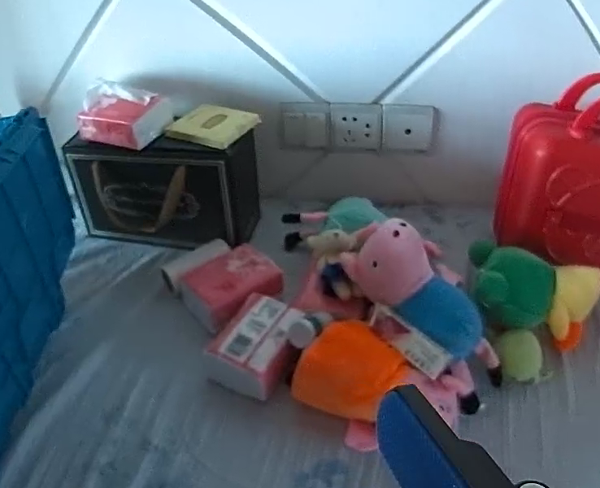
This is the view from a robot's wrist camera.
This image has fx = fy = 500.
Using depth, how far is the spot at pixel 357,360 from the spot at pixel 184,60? ~53.2 cm
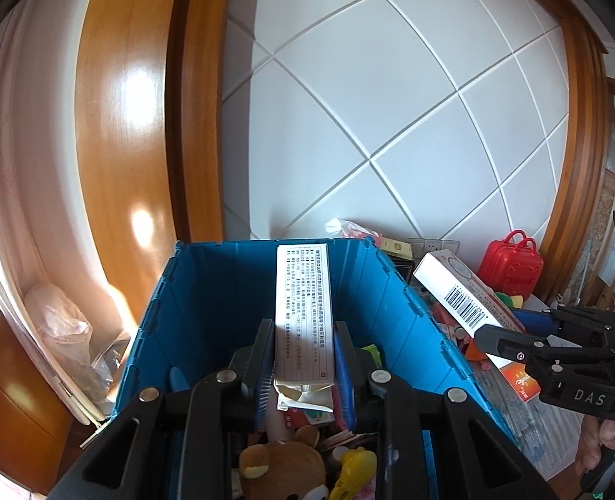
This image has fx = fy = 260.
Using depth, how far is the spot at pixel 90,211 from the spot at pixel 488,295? ~86.9 cm
